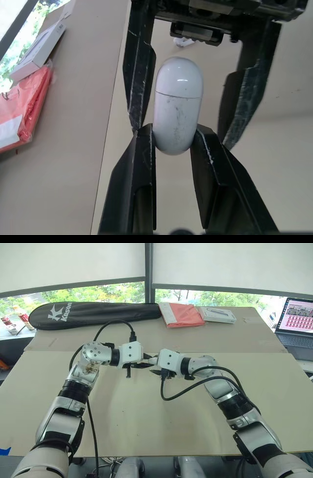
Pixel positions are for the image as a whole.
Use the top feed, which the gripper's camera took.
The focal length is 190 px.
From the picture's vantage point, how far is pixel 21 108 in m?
0.337

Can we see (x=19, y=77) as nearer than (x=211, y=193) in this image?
No

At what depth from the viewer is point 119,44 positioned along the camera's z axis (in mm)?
339

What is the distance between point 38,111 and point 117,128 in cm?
17.7

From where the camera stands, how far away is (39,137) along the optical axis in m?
0.318

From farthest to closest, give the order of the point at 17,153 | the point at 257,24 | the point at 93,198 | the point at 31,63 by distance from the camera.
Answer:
the point at 31,63 > the point at 17,153 > the point at 93,198 > the point at 257,24

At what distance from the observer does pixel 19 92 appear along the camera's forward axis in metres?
0.375

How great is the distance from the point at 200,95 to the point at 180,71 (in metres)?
0.013

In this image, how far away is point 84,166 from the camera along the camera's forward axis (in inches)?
9.35

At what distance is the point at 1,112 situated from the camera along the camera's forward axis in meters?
0.363

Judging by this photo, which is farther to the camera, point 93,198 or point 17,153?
point 17,153

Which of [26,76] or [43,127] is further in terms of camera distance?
[26,76]

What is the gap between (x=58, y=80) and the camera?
386 millimetres

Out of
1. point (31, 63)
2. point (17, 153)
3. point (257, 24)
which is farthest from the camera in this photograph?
point (31, 63)

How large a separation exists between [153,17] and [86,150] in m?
0.195

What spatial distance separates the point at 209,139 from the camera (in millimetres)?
75

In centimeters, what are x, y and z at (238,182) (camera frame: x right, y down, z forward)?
(2.6, 2.1, 6.1)

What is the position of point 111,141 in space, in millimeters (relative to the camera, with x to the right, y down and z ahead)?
(-56, 29, 238)

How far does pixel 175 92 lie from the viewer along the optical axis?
0.076m

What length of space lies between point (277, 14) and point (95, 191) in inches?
8.55

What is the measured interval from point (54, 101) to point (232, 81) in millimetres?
337

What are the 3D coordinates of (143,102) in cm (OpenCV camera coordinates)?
(-0.7, -0.8, 10.2)

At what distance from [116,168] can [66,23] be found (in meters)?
0.597
